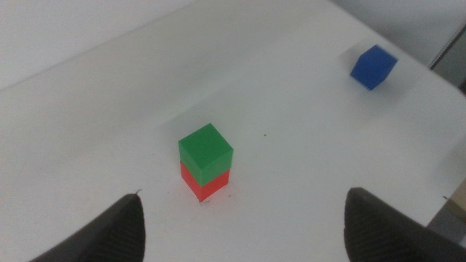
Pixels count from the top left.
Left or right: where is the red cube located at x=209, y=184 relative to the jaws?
Left.
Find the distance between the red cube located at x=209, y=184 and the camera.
About 0.44 m.
